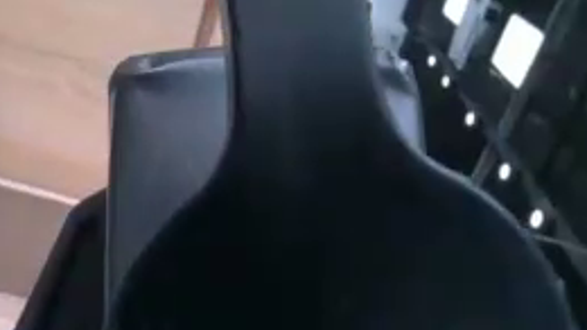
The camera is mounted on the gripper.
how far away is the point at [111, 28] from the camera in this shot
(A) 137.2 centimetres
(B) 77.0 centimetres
B
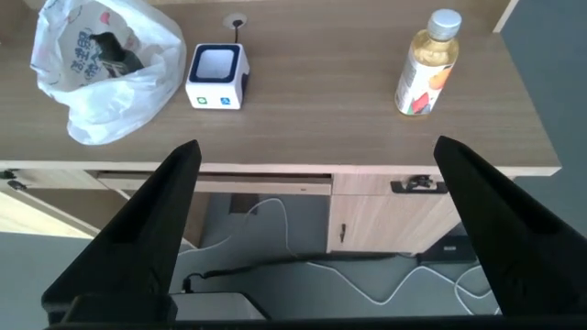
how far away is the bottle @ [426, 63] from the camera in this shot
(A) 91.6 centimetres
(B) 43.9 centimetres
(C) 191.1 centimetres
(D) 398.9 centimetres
B
